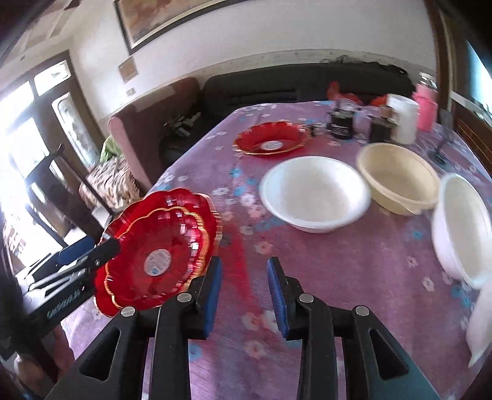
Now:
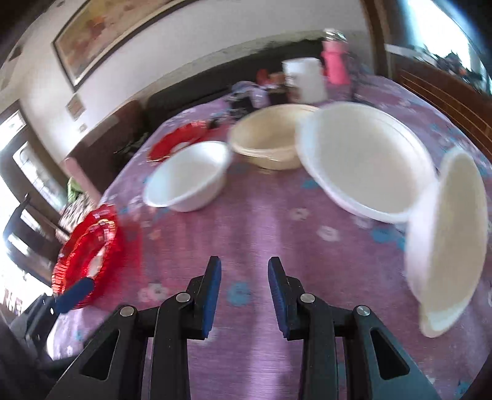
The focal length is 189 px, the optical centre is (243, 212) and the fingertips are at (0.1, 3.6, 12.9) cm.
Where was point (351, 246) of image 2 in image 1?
[438, 297]
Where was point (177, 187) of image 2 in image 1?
[296, 201]
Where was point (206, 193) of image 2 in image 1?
[343, 222]
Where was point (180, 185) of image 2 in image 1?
[299, 199]
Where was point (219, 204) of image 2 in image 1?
[343, 233]
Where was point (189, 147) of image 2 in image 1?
[306, 156]
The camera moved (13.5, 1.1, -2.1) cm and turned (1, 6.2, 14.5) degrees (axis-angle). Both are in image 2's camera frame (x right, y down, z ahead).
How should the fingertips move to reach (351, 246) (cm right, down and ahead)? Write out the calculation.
Same point in image 1: (438, 297)
Lens distortion: too large to triangulate
Depth by eye ≈ 15.2 cm
Right of the camera ≈ 10.0 cm
Down from the camera ≈ 3.1 cm
From the fingertips = (right, down, depth) - fingertips = (10.0, 3.1, 15.2) - (0.1, 3.6, 12.9) = (9.9, -0.5, 2.3) cm
Between the fingers? no
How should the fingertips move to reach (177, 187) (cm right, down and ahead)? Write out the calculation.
Same point in image 1: (296, 201)
Lens distortion: small
Corrected for the turn = (296, 201) rotated by (-1, -6.2, -14.5) degrees = (271, 194)
Parallax in x = 271 - 177 = 94 px
Pixels from centre = 271 - 243 = 28 px
Depth = (focal length * move right - pixels from centre * move ahead) / parallax = (189 * 13.5 - 28 * (-2.1)) / 94 = (2551.5 - (-58.8)) / 94 = 2610.3 / 94 = 27.8 cm
Right of the camera ≈ -10.2 cm
Down from the camera ≈ -3.8 cm
From the fingertips = (right, down, depth) - fingertips = (-10.2, -3.8, 27.8) - (0.1, 3.6, 12.9) = (-10.3, -7.4, 14.9) cm
Between the fingers? no
